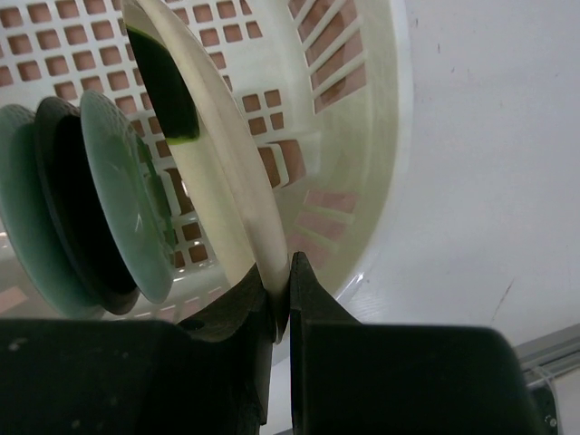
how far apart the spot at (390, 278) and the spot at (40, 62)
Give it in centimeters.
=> 39.1 centimeters
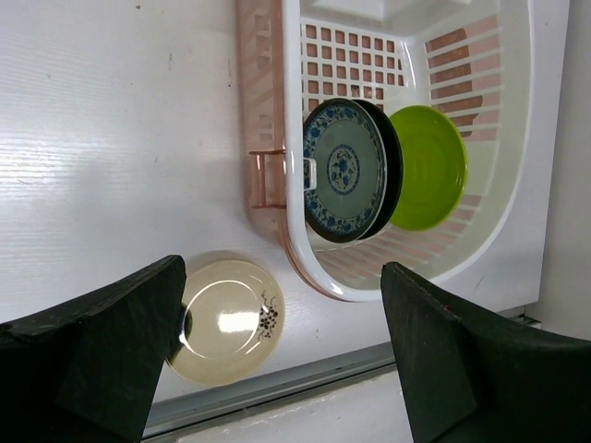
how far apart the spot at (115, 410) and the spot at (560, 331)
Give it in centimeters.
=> 95.4 centimeters
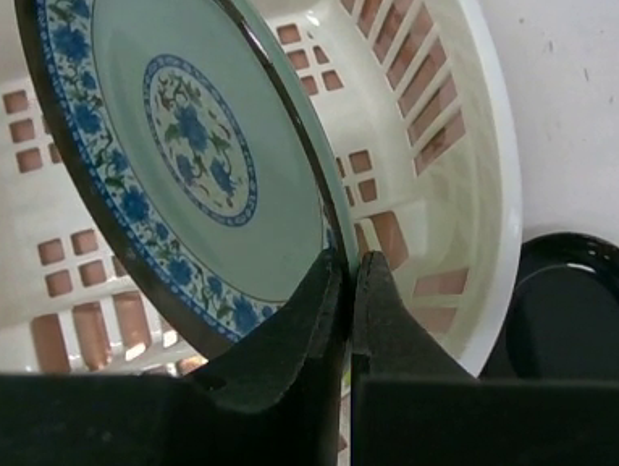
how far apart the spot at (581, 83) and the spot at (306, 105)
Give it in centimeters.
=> 42.8 centimeters
